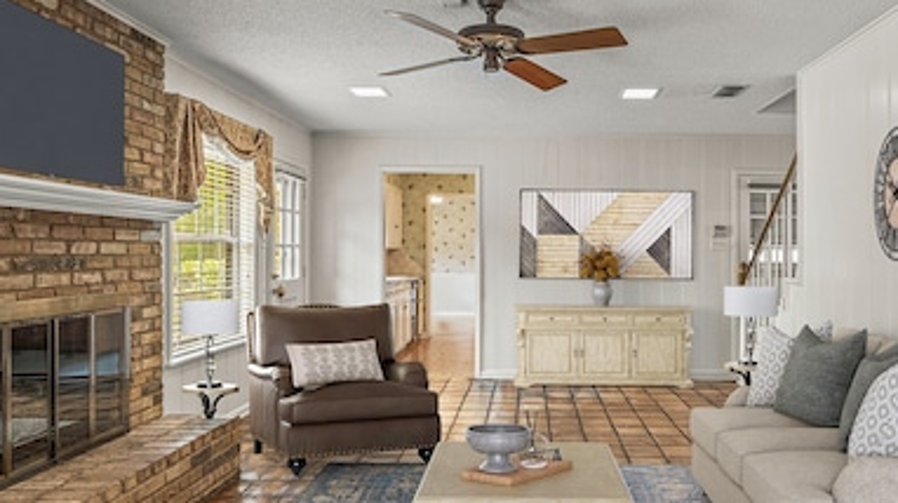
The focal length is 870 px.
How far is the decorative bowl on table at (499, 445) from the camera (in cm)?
326.6
